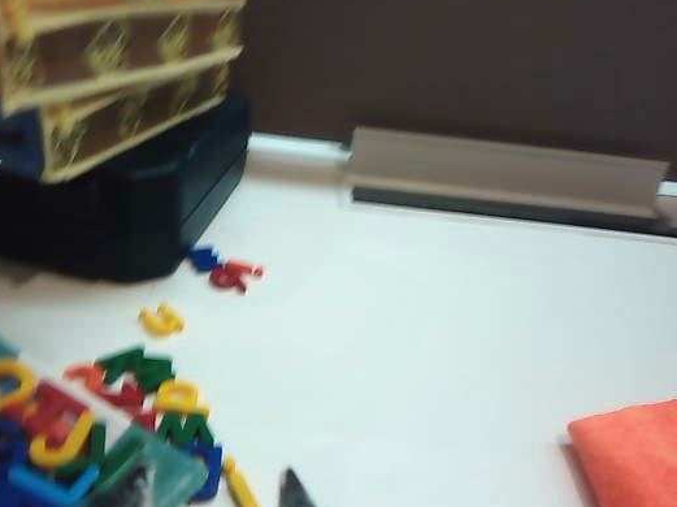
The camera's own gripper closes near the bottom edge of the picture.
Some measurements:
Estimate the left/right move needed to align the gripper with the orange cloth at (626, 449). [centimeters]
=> Approximately 19.3 cm right.
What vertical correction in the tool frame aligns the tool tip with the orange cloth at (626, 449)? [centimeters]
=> Move 16.0 cm down.
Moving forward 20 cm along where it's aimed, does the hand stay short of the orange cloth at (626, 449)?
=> No
